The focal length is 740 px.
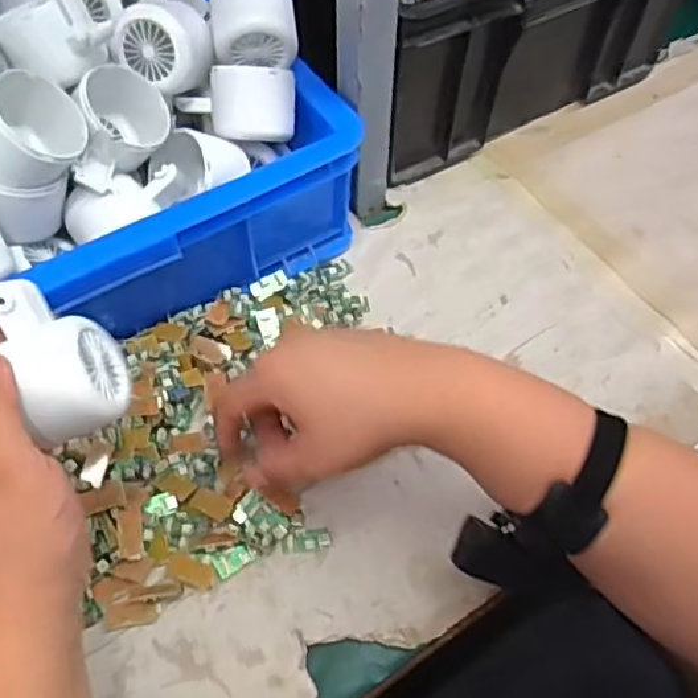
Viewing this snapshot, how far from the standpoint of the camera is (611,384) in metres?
0.55

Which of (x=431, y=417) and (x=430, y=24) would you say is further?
(x=430, y=24)

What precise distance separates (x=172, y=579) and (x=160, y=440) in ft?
0.31

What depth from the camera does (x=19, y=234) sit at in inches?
18.96

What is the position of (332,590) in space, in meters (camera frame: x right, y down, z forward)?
(-0.010, 0.152, 0.461)

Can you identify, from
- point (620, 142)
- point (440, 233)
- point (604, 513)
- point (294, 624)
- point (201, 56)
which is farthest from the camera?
point (620, 142)

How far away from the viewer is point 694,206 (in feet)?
2.18

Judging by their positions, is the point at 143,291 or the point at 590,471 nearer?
the point at 590,471

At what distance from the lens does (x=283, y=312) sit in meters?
0.57

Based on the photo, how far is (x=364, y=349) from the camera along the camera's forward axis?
1.322 feet

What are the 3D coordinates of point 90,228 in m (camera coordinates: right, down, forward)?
(-0.168, -0.078, 0.493)

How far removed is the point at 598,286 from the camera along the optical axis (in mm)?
603

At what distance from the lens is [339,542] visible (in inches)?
18.84

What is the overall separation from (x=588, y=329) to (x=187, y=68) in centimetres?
35.0

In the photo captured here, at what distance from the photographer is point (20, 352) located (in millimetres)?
368

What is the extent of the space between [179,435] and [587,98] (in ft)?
1.70

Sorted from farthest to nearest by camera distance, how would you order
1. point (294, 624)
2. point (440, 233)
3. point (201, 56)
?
point (440, 233), point (201, 56), point (294, 624)

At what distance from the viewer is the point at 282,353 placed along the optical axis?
0.41 meters

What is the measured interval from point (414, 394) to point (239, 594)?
0.594 ft

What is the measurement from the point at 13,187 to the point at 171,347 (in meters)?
0.14

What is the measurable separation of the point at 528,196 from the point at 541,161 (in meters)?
0.05

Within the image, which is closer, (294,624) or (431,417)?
(431,417)

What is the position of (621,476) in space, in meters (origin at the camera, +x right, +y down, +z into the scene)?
(0.145, 0.068, 0.384)
